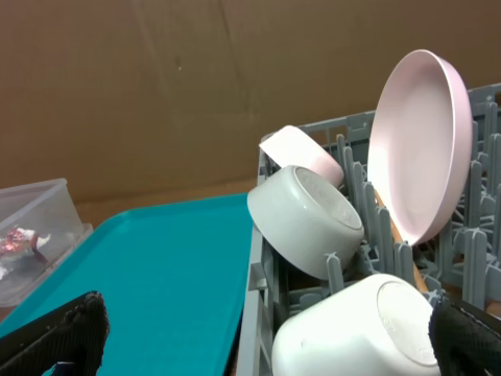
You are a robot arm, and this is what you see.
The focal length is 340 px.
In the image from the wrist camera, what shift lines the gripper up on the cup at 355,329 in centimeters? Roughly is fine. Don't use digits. Right five centimetres, down seven centimetres.
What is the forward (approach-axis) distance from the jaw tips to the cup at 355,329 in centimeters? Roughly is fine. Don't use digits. Six centimetres.
